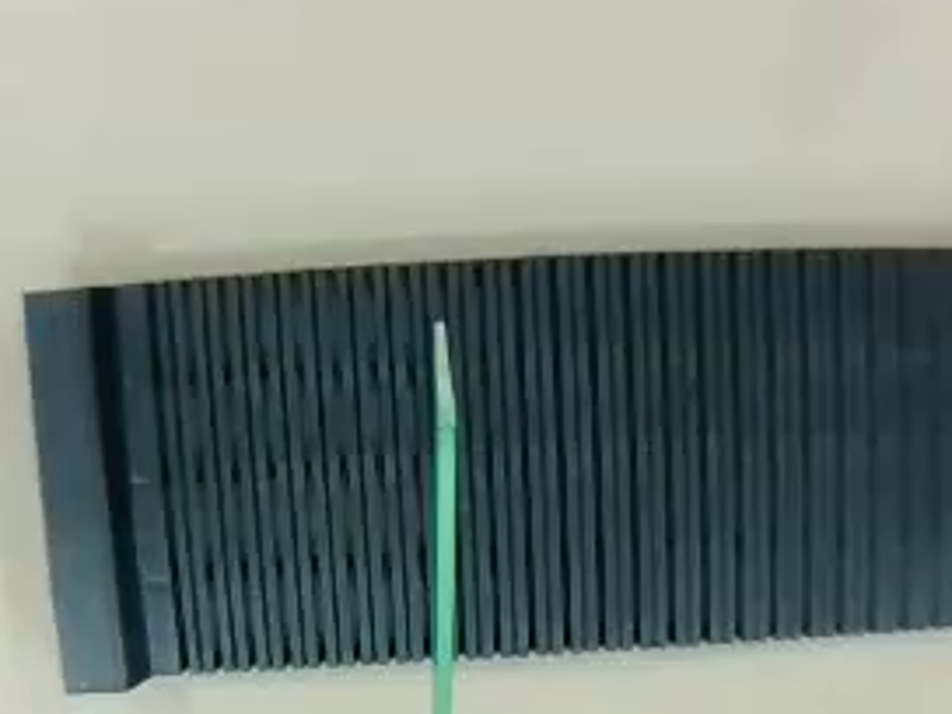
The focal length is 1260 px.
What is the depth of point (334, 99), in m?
0.531
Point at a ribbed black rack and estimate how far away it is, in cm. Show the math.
Position in the image: (768, 456)
Edge pixels: (564, 255), (590, 653)
Size in pixels = sqrt((590 - 564)^2 + (653 - 255)^2) = 399 px
Actual size ≈ 17.7 cm
Depth = focal length * actual size / size in pixels = 1260 * 17.7 / 399 = 55.9 cm
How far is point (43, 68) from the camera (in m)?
0.527
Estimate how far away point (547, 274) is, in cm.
53.0
